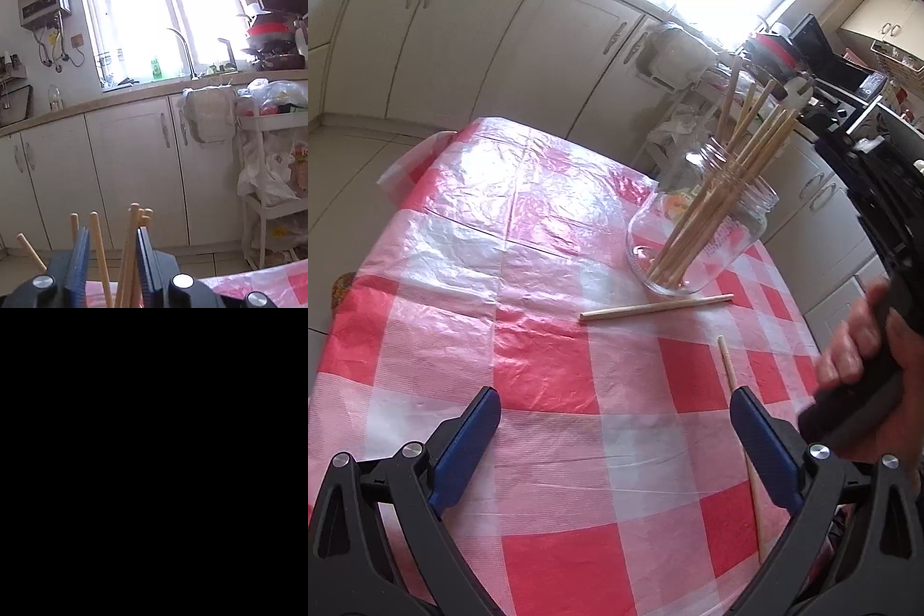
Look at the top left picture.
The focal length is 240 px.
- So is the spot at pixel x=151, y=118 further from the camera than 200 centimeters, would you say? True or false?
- false
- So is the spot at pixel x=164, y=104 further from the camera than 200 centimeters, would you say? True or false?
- false
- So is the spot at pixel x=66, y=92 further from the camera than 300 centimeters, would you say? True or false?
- false
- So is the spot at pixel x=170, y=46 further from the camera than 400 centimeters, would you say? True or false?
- false
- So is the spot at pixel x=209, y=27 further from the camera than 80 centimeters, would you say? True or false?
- true
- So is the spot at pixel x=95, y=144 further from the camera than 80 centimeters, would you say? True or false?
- true
